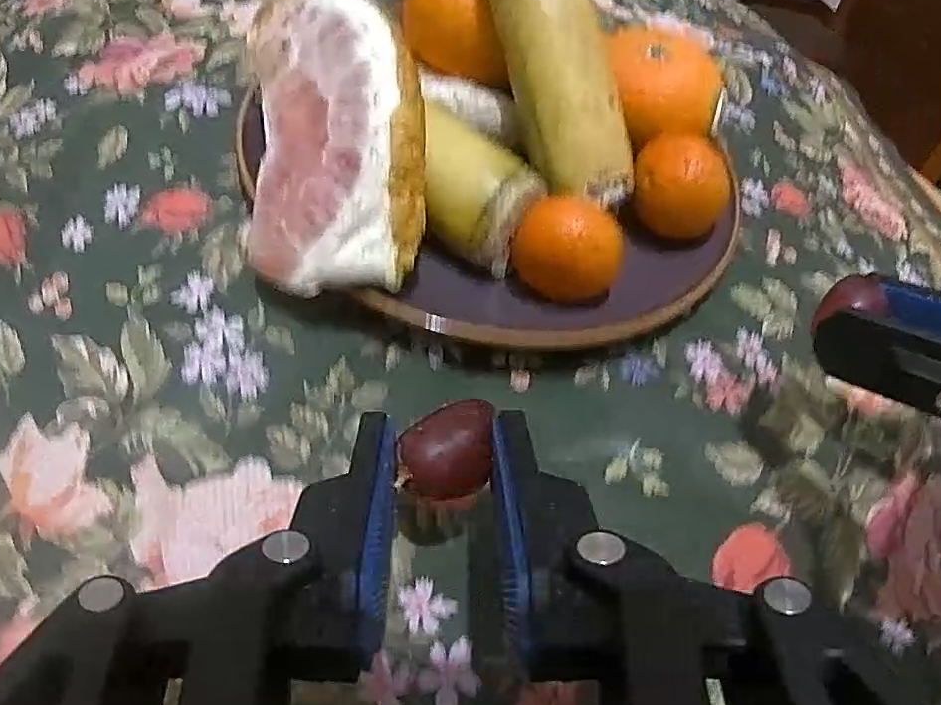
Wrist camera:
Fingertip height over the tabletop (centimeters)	2.6
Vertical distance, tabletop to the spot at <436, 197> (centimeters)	2.1
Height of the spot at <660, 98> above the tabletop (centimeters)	3.9
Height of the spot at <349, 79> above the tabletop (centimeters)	5.1
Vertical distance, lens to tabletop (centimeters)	14.7
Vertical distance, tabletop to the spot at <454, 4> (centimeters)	4.3
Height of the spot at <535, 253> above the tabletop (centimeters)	2.1
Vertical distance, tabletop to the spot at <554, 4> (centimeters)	6.4
